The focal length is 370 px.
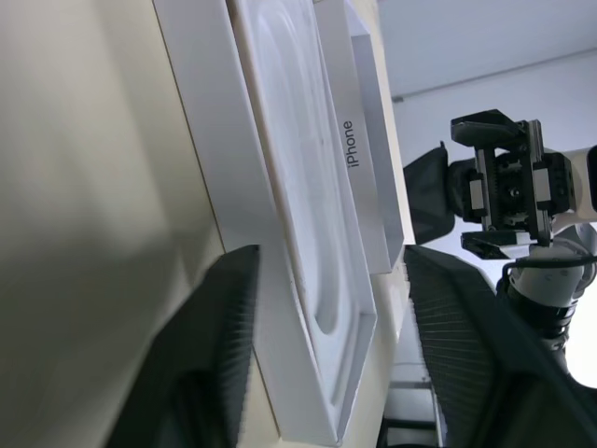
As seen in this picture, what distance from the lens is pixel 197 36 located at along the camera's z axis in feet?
0.317

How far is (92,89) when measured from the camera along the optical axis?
0.272 ft

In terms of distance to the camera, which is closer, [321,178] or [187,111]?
[187,111]

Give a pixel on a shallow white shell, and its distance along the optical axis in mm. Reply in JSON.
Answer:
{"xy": [359, 140], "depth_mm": 243}

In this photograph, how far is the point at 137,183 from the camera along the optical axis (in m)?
0.092

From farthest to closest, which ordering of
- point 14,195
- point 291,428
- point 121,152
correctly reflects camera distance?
point 291,428 > point 121,152 > point 14,195

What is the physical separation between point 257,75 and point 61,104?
0.159 ft

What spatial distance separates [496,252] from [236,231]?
0.192 metres

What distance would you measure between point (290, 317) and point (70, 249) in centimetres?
6.8

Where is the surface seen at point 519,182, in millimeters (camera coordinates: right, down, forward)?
(143, -31, 238)

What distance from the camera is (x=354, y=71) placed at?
0.231 metres

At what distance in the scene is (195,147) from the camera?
10.7 centimetres

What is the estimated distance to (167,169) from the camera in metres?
0.101

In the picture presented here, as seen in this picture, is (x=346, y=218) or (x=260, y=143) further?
(x=346, y=218)

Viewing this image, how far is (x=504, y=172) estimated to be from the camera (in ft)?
0.796

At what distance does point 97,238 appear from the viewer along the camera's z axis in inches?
3.17

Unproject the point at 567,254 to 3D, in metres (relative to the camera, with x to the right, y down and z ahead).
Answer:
(0.223, 0.021, 0.302)
